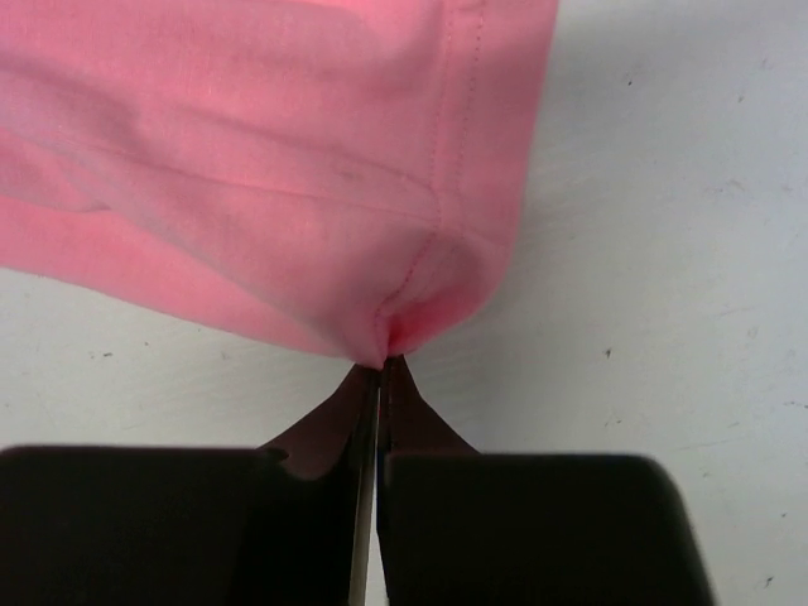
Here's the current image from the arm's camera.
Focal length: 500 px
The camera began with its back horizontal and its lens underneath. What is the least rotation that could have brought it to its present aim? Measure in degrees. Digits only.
27
